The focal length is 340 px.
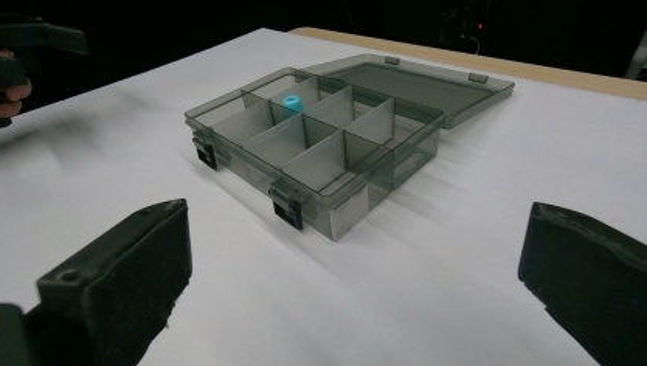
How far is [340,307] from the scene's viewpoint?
0.619 ft

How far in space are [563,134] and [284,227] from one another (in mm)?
245

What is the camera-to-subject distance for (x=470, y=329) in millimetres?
170

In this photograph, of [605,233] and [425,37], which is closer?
[605,233]

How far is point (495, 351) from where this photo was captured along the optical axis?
0.160 meters

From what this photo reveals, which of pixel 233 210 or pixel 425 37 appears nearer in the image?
pixel 233 210

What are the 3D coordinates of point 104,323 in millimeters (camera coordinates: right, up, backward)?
(-37, -24, -56)

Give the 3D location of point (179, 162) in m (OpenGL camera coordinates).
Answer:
(-0.143, 0.021, -0.331)

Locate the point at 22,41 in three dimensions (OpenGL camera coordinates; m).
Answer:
(-0.324, 0.153, -0.359)

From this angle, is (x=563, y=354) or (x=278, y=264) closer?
(x=563, y=354)

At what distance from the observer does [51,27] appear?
37.0cm

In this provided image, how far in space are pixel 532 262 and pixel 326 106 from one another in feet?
0.809

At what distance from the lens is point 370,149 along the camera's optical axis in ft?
0.812

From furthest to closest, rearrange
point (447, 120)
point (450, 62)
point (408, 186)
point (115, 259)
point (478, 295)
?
1. point (450, 62)
2. point (447, 120)
3. point (408, 186)
4. point (478, 295)
5. point (115, 259)

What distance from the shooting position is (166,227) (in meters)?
0.074

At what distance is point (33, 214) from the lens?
0.972 ft

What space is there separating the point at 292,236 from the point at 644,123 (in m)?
0.302

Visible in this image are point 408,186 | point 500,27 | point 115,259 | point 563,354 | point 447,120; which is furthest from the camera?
point 500,27

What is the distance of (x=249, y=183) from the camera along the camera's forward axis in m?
0.288

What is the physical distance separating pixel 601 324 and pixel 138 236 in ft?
0.306

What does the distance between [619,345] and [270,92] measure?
34.8 centimetres

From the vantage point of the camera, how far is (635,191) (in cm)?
22.4

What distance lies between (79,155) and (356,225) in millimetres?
329
